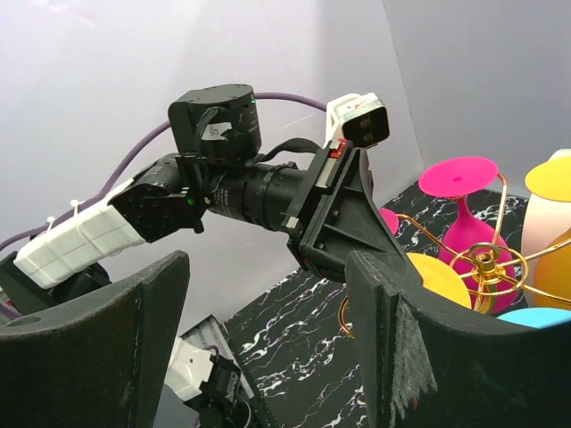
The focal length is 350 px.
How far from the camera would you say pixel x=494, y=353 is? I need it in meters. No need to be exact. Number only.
0.05
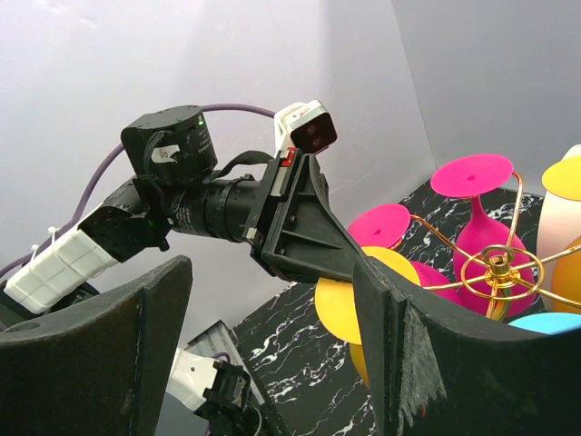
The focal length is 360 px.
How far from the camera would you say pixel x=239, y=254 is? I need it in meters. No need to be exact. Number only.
0.86
